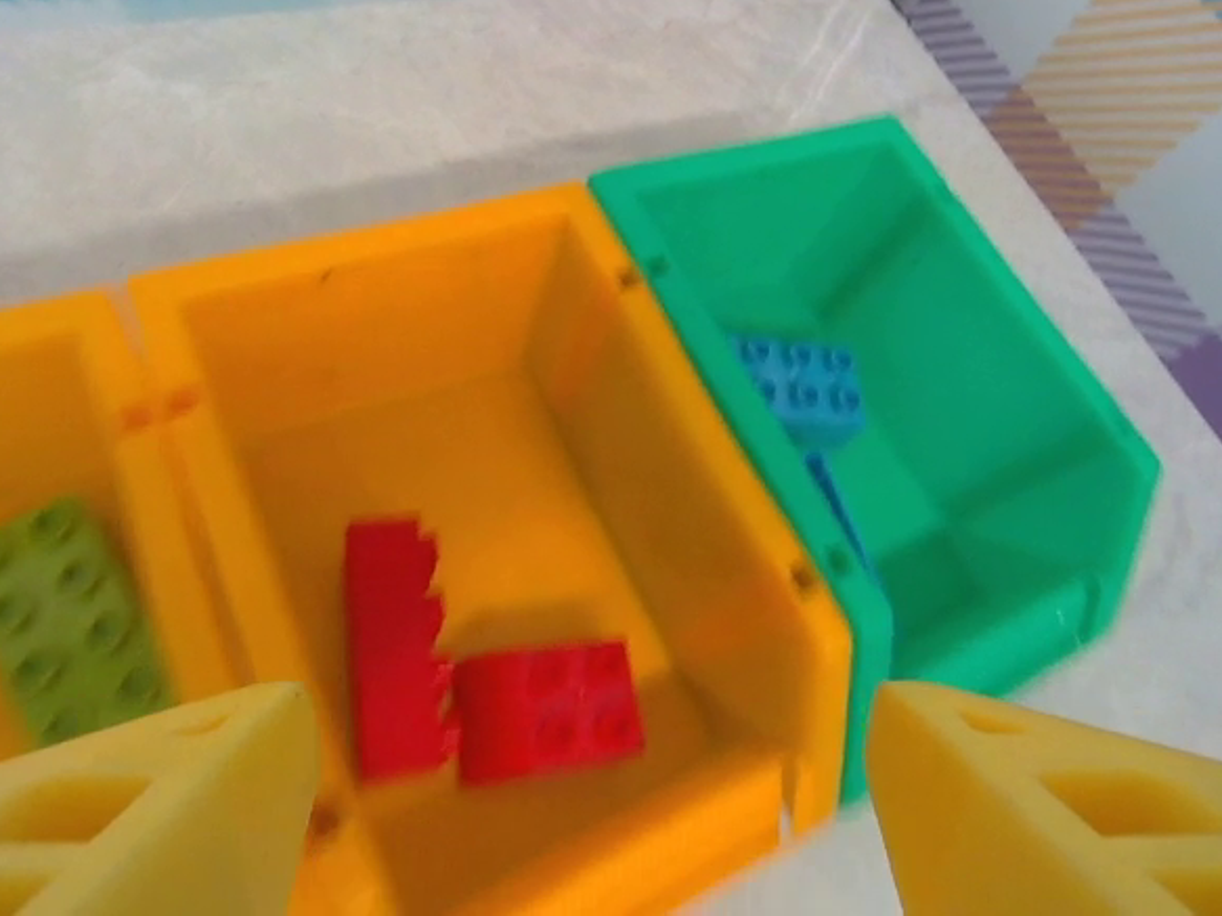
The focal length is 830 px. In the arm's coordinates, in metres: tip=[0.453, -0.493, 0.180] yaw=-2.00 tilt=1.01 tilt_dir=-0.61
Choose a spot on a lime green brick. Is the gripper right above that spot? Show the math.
Lime green brick: pixel (45, 585)
Where the gripper would land: (434, 824)
Error right in the picture ≈ -0.101 m
Error up in the picture ≈ 0.050 m
Picture right, in the arm's axes = (cos(yaw), sin(yaw)) = (cos(-2.00), sin(-2.00)) = (-0.416, -0.909)
Picture up, in the arm's axes = (-sin(yaw), cos(yaw)) = (0.909, -0.416)
Move = error right × picture right + error up × picture up = -0.101 × (-0.416, -0.909) + 0.050 × (0.909, -0.416) = (0.087, 0.071) m
Target = tip + move = (0.453, -0.493) + (0.087, 0.071) = (0.540, -0.422) m
Distance to move = √(0.087² + 0.071²) = 0.112 m
Lined up (within 0.02 m)? 0.112 ≥ 0.02, so no
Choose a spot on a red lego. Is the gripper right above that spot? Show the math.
Red lego: pixel (548, 707)
Where the gripper would land: (434, 824)
Error right in the picture ≈ 0.025 m
Error up in the picture ≈ 0.027 m
Picture right, in the arm's axes = (cos(yaw), sin(yaw)) = (cos(-2.00), sin(-2.00)) = (-0.416, -0.909)
Picture up, in the arm's axes = (-sin(yaw), cos(yaw)) = (0.909, -0.416)
Move = error right × picture right + error up × picture up = 0.025 × (-0.416, -0.909) + 0.027 × (0.909, -0.416) = (0.014, -0.034) m
Target = tip + move = (0.453, -0.493) + (0.014, -0.034) = (0.467, -0.527) m
Distance to move = √(0.014² + (-0.034)²) = 0.037 m
Lined up (within 0.02 m)? 0.037 ≥ 0.02, so no
